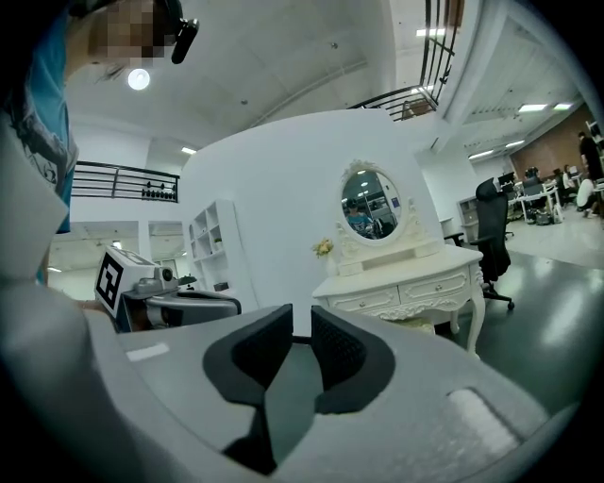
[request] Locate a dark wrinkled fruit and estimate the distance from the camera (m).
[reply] I can't tell, because I don't see any dark wrinkled fruit.
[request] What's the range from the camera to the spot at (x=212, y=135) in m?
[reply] 3.73 metres.
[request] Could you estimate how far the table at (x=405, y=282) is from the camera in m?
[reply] 0.62 metres.
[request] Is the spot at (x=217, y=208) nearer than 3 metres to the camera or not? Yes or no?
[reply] Yes.
